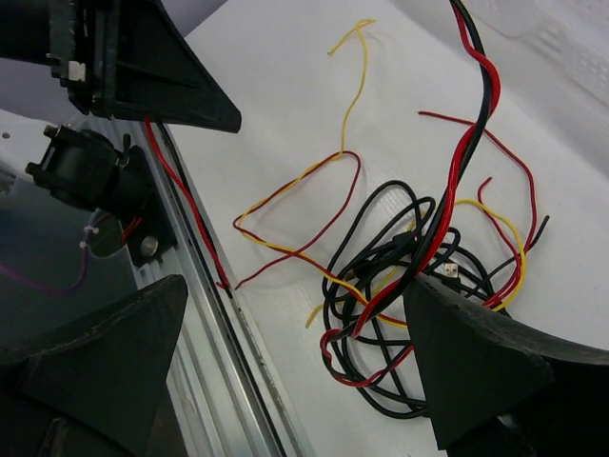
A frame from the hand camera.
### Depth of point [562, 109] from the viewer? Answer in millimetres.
357mm

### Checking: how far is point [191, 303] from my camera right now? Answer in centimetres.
45.7cm

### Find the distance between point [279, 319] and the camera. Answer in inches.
16.0in

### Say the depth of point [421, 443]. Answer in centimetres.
31.8cm

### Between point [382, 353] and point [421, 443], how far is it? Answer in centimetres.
7.9cm

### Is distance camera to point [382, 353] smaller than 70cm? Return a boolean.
True

